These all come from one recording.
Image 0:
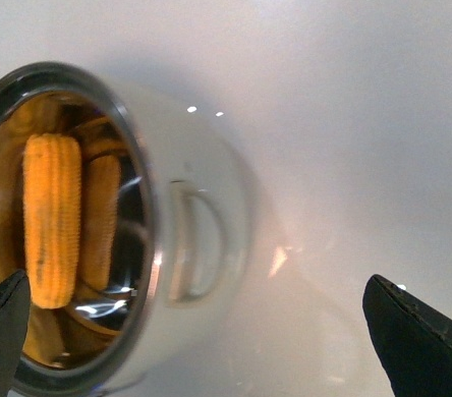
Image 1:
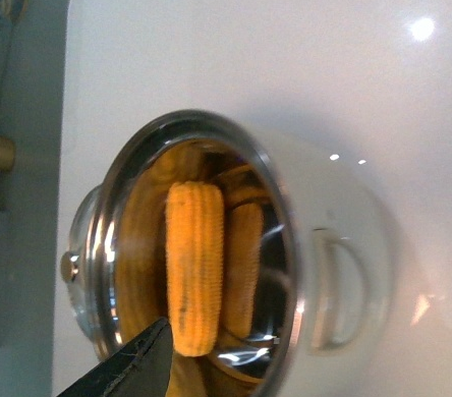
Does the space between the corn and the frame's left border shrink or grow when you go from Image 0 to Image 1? grow
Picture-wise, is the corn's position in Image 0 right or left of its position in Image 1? left
